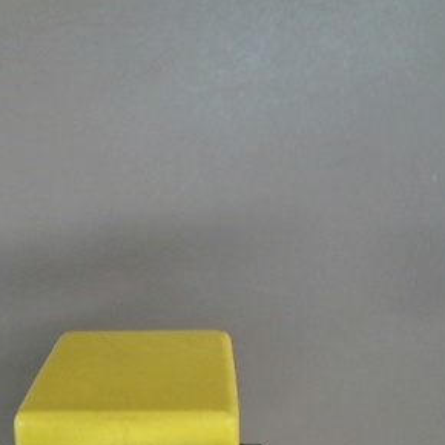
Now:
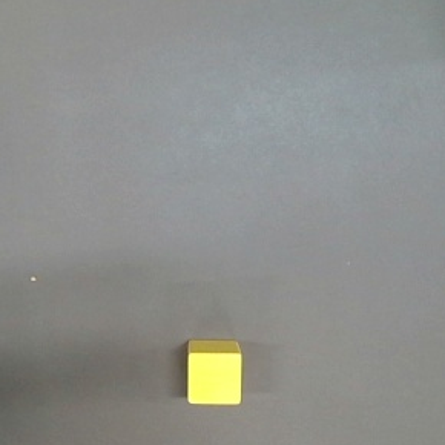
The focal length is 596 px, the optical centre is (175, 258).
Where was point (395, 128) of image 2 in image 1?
out of view
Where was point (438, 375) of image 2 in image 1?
out of view
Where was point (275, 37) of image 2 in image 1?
out of view
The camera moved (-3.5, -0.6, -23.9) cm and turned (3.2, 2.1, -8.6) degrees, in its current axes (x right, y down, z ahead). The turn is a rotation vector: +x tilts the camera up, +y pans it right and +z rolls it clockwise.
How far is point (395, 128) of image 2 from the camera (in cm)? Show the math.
In image 1: out of view, so can't triangulate
Depth ≈ 55.9 cm
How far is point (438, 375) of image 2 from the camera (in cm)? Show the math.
In image 1: out of view, so can't triangulate
Depth ≈ 58.8 cm
